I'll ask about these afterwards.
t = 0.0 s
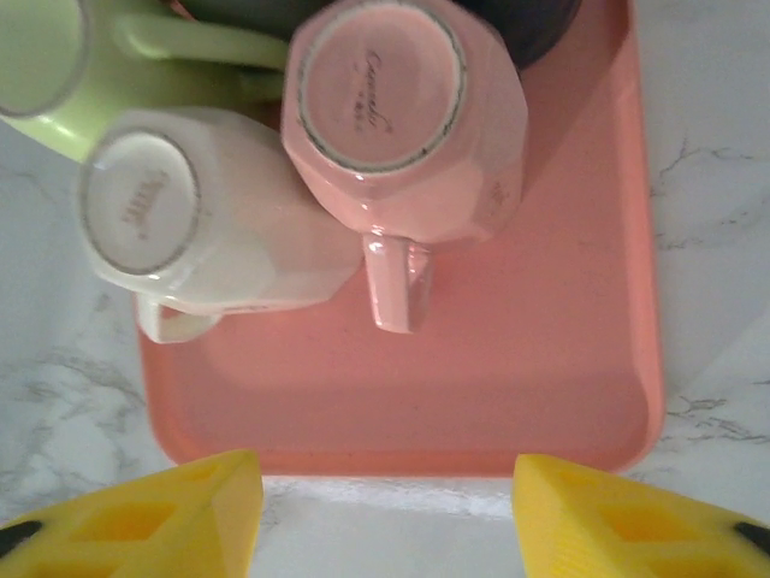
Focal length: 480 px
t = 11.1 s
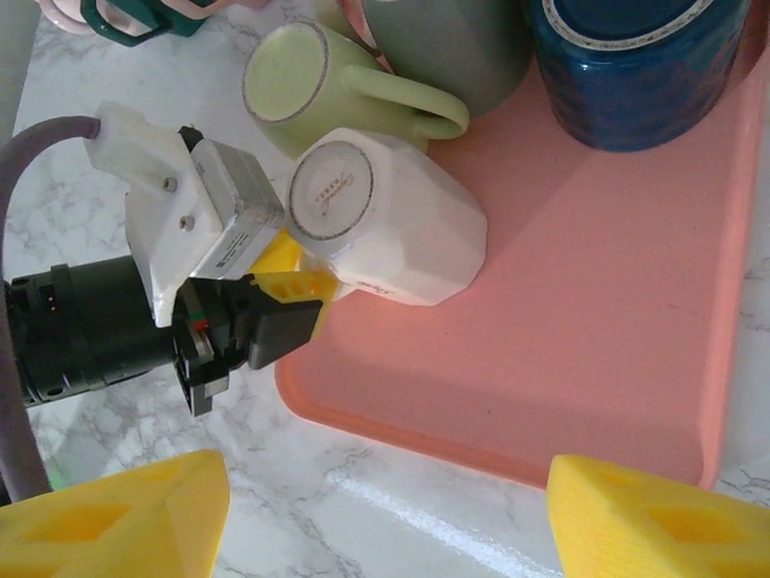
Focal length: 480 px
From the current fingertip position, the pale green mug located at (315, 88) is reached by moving 1 inch to the left, 3 inches up and 7 inches forward.
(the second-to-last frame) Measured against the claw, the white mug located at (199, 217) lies left.
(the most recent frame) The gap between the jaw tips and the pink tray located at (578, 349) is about 8 inches.
